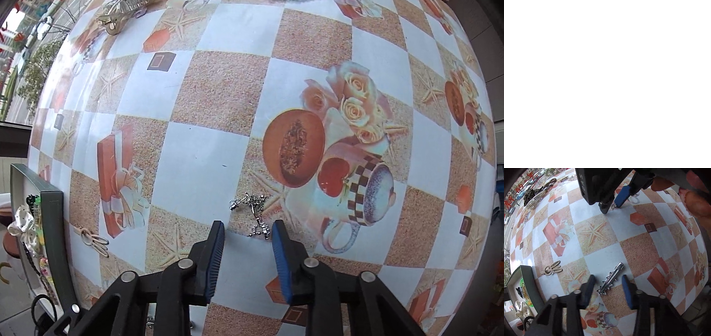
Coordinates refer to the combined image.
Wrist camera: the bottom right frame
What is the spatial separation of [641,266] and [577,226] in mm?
138

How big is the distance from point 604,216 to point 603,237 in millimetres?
43

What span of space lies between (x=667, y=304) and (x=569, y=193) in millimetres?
293

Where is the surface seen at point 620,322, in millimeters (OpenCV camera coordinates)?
(24, 132, 117)

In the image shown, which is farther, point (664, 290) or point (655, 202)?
point (655, 202)

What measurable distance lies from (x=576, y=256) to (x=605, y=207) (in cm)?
9.6

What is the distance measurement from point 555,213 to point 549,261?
0.116 metres

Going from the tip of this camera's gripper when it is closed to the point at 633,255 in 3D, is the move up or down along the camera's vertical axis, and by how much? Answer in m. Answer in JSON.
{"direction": "up", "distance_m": 0.037}

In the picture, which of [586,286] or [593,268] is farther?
[593,268]

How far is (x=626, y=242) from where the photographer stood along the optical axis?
0.440ft

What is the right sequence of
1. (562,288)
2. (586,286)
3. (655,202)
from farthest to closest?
(655,202)
(562,288)
(586,286)

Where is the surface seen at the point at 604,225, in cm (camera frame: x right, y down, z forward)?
(-0.7, -5.6, 13.7)

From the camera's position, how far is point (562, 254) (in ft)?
0.430

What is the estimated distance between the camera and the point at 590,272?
12.8cm

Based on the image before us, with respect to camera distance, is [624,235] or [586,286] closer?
[586,286]

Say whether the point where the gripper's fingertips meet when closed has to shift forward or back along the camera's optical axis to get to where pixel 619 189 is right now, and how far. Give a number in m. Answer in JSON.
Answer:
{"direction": "forward", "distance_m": 0.020}

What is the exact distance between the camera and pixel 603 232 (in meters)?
0.136

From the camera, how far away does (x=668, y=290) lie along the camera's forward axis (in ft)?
0.406

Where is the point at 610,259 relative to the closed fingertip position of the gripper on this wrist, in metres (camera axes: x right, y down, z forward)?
(0.004, -0.029, 0.000)

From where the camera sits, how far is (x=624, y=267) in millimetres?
130

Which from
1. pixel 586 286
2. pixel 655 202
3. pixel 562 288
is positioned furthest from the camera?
pixel 655 202

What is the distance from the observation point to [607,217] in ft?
0.457

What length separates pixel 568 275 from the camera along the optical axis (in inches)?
5.00

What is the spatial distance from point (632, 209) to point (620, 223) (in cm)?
4.9

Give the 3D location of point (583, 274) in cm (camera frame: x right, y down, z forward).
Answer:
(-4.2, 3.0, 12.8)

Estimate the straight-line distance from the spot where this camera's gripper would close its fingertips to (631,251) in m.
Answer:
0.059

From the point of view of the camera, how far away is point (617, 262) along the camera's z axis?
13.0cm
